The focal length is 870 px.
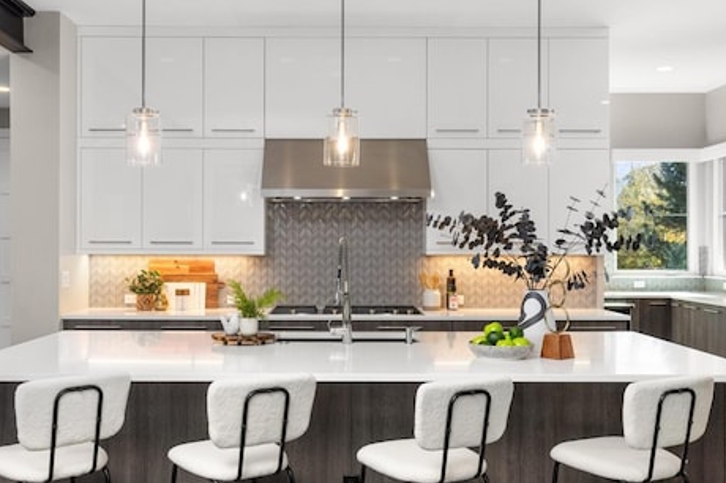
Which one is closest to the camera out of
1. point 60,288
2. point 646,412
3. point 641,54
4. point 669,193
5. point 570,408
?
point 646,412

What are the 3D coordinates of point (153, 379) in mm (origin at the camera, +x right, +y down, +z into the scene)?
(-759, 501, 3139)

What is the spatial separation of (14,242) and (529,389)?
376cm

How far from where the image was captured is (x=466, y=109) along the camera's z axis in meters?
6.15

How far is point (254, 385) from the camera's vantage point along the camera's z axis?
289cm

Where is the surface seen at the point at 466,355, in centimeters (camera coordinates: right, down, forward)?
(43, 48, 367)

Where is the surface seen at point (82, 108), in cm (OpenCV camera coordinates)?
(-196, -93, 605)

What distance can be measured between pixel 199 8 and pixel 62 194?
61.0 inches

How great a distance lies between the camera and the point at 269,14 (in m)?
5.84

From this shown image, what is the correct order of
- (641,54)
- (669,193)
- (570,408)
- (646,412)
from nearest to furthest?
(646,412), (570,408), (641,54), (669,193)

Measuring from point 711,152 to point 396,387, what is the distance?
5.97 metres

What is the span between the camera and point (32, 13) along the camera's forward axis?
5.72 meters

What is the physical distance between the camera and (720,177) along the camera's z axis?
27.7 feet

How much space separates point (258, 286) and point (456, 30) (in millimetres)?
2328

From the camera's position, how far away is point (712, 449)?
11.7 feet

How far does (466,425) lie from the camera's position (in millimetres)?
2941

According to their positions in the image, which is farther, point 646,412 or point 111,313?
point 111,313

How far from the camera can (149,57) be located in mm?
6077

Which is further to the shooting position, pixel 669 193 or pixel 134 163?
pixel 669 193

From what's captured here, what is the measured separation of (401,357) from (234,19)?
3.25 m

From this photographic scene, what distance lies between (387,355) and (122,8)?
3318 millimetres

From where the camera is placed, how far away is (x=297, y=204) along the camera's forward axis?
6.43 metres
